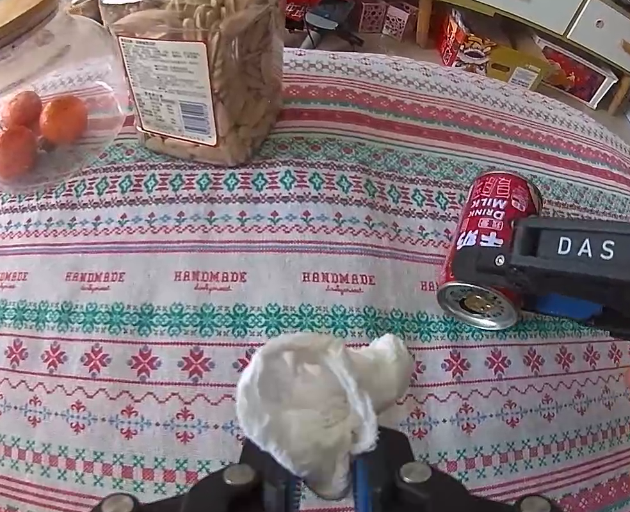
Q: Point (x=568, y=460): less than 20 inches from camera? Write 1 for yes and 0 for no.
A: 1
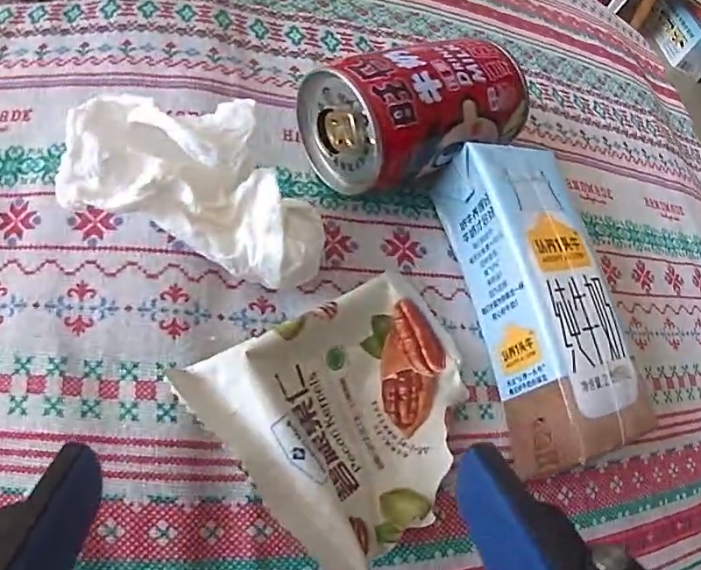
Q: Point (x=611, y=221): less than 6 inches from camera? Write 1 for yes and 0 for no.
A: 0
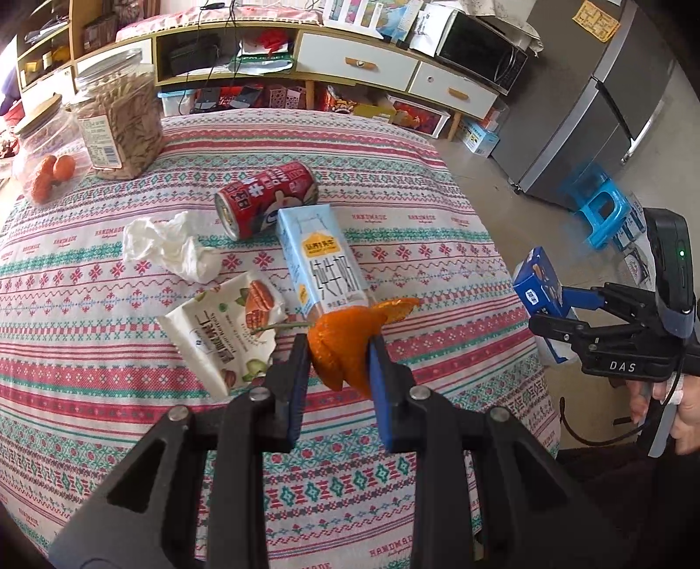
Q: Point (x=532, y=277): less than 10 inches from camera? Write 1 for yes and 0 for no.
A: 1
